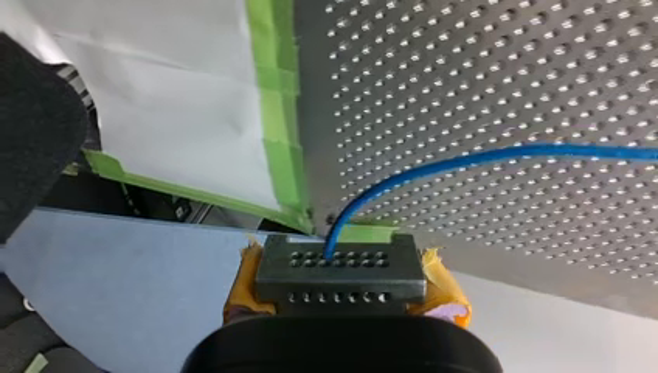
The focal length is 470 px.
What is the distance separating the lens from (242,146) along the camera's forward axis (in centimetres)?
52.0

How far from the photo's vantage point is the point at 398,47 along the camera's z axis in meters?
0.367

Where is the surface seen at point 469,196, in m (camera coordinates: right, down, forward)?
(0.136, -0.003, 0.458)

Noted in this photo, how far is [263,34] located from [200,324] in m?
0.530

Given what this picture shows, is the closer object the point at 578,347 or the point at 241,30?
the point at 241,30

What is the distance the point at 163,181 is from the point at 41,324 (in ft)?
1.549

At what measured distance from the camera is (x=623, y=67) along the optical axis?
320 mm

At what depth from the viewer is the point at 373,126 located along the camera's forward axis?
439 millimetres

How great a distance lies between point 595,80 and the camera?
33.4cm

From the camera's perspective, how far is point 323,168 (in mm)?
501

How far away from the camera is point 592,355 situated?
2.354ft

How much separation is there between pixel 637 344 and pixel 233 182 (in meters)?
0.601

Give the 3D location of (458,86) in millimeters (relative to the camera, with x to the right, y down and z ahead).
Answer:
(102, -90, 374)

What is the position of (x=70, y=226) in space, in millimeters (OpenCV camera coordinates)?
(-362, 37, 652)

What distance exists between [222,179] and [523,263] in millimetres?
363

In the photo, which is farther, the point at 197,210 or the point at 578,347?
the point at 197,210

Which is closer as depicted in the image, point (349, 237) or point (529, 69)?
point (529, 69)

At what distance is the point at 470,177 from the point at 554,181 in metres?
0.071

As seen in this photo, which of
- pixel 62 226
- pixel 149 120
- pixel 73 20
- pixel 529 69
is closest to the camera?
pixel 529 69

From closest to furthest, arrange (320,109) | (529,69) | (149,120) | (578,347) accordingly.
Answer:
(529,69) → (320,109) → (149,120) → (578,347)

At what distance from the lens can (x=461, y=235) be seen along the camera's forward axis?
1.658 ft

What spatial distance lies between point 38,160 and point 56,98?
8.1 centimetres

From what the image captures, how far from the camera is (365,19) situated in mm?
359
